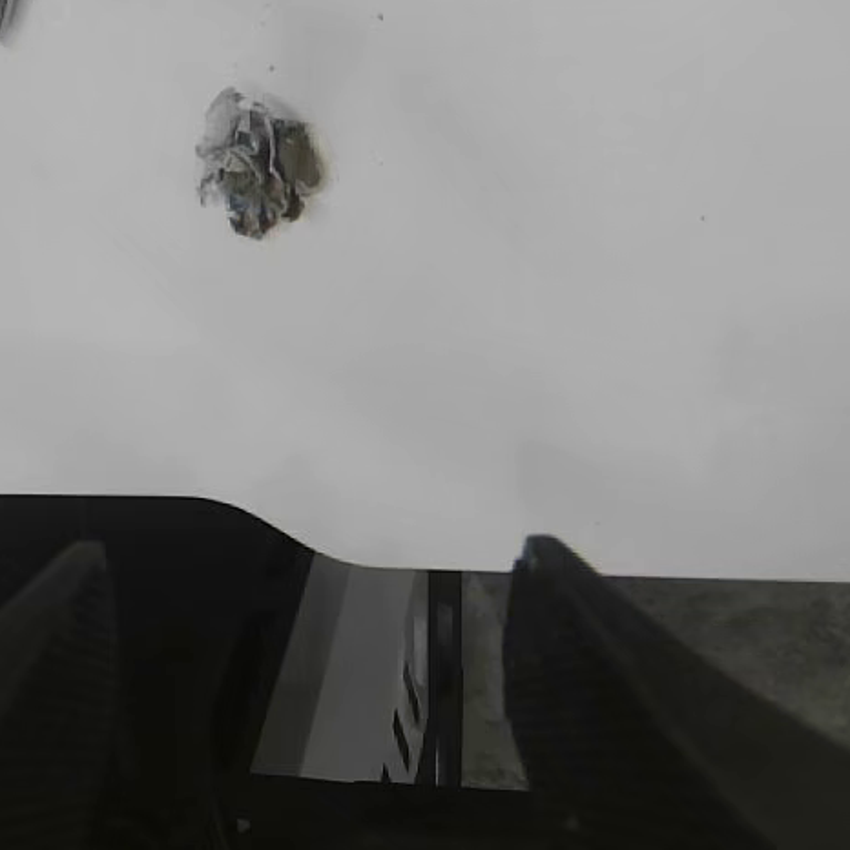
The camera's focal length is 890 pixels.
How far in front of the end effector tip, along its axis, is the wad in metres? 0.148
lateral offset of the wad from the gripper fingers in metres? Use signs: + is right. -0.010
